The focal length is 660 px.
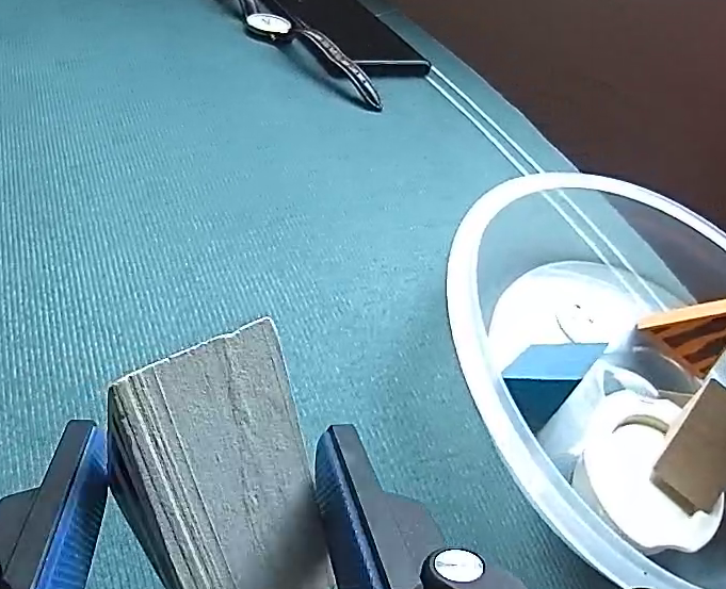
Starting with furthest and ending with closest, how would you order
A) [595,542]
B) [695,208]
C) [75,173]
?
[695,208] > [75,173] > [595,542]

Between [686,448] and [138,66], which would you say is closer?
[686,448]

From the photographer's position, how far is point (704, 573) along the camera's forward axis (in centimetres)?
21.1

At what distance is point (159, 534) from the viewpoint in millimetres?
95

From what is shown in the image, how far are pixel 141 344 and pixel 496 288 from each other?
0.149 m

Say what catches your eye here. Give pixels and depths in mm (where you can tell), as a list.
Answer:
- black phone [344, 26]: 430 mm
- wristwatch [275, 28]: 404 mm
- clear bowl [467, 292]
- grey block [216, 484]: 100 mm

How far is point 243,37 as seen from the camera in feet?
1.313

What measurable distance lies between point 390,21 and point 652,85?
0.925ft

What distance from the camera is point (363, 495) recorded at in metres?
0.097

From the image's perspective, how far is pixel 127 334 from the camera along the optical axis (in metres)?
0.217

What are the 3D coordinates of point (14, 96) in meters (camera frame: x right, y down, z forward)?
(-0.178, -0.105, 0.295)

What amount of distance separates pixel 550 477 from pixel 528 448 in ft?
0.037

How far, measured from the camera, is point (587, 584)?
0.654 feet

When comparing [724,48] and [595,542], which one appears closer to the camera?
[595,542]

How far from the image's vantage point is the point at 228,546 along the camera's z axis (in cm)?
10.0

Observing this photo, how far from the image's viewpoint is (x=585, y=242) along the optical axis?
33.5 centimetres

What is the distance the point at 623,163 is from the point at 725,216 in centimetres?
13.7

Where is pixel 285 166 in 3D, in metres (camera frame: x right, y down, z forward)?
(-0.037, -0.061, 0.309)
